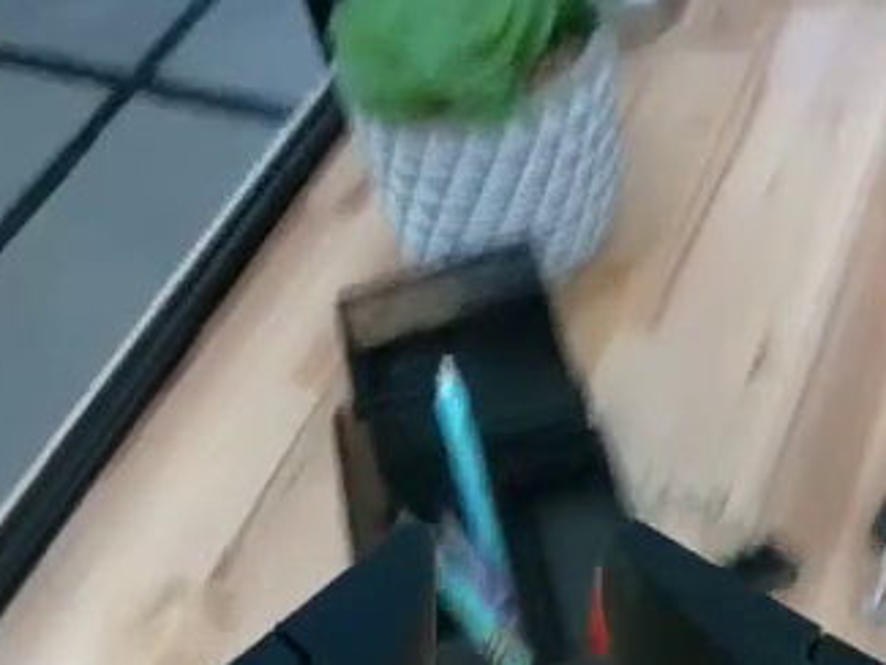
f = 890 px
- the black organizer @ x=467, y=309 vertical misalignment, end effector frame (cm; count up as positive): -4.9
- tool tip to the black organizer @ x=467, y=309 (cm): 34.8
